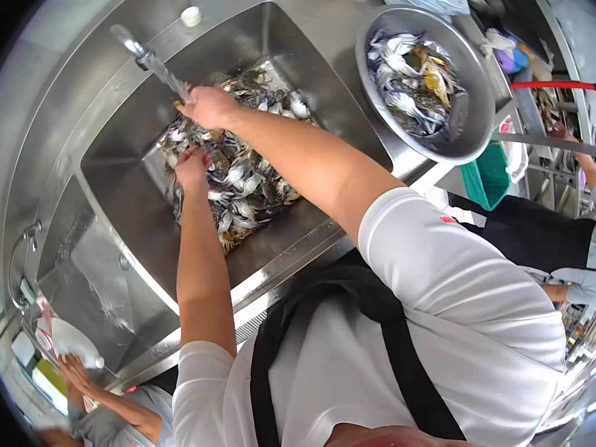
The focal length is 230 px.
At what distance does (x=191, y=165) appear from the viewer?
1.449 feet

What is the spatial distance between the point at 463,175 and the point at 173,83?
1.27 m

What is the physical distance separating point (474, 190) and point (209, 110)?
125.9 cm

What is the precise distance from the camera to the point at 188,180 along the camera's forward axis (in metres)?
0.43

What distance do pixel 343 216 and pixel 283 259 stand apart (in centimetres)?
26.5

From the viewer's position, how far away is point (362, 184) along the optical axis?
8.70 inches

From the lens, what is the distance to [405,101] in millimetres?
381

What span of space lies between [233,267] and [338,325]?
596mm

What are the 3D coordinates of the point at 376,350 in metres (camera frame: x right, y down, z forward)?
(0.066, 0.112, 0.170)

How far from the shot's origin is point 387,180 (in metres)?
0.22

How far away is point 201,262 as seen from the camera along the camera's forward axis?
358 mm

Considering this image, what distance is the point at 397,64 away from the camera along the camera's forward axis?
1.169 ft

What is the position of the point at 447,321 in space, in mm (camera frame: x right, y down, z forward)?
(108, 73, 132)

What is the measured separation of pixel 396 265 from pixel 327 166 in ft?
0.42

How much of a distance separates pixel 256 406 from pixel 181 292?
233 mm

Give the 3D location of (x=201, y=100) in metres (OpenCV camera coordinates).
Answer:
(-0.172, -0.212, 0.334)

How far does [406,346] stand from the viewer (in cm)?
14.8

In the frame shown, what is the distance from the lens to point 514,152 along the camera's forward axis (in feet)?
2.58
